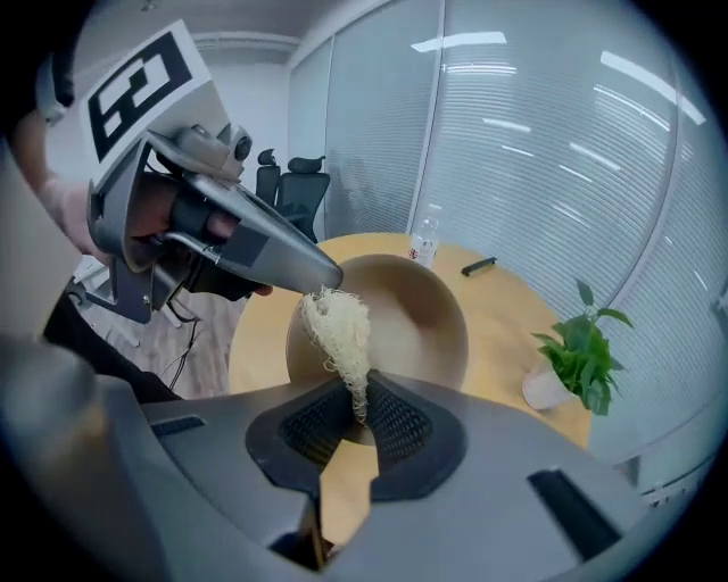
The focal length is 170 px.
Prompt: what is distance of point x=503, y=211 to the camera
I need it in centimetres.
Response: 60 cm

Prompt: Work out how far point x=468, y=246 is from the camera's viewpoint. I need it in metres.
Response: 0.78 m

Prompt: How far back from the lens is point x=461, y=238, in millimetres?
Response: 801 mm

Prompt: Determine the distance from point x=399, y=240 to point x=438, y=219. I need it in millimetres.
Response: 409 mm

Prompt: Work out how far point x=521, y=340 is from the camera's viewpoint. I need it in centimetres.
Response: 34 cm

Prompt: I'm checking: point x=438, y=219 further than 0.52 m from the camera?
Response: No

